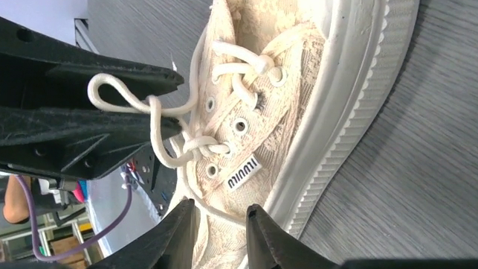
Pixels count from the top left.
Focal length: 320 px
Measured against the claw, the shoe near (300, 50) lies right.
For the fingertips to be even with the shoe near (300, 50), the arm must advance 1.5 in.
